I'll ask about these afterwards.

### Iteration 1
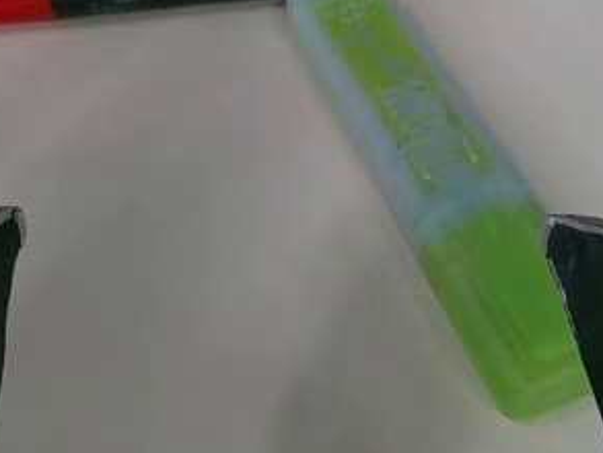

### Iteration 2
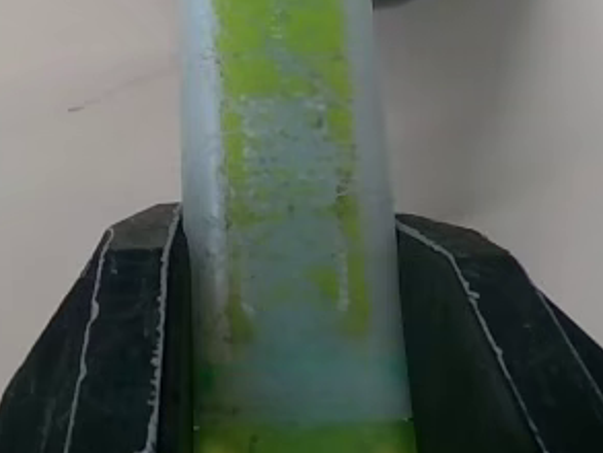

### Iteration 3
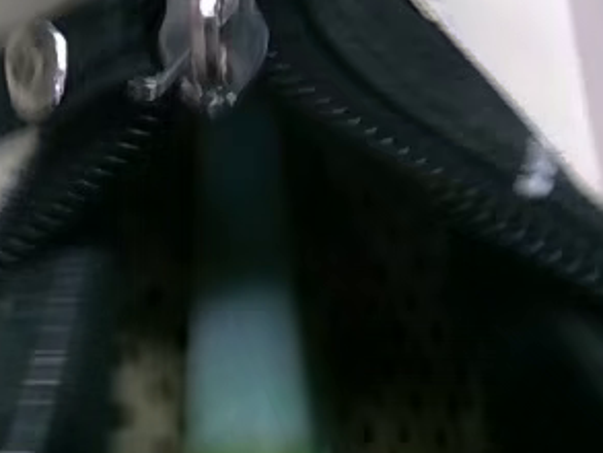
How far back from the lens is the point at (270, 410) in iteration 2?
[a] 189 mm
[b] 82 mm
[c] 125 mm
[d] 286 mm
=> b
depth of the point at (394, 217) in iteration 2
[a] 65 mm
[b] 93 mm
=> b
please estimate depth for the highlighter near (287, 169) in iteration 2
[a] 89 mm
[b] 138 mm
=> a
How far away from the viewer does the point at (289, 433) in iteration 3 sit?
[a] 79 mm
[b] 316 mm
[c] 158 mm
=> a
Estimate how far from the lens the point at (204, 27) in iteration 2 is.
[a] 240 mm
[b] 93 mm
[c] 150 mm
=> b
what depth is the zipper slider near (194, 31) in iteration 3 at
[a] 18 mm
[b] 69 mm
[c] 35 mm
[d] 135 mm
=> b
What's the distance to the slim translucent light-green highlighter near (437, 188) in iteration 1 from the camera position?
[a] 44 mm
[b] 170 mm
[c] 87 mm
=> b
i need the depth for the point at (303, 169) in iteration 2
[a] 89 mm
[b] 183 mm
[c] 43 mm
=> a
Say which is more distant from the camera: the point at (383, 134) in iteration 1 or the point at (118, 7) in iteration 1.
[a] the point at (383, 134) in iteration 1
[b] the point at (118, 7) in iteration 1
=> b
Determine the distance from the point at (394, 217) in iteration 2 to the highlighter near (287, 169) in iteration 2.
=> 13 mm
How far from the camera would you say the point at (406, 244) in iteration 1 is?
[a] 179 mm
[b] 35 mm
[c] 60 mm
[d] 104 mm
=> a
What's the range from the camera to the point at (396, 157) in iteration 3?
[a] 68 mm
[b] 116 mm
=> a
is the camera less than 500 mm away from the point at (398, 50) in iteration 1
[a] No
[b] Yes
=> b
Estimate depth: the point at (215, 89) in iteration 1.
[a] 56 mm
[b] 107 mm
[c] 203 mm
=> c
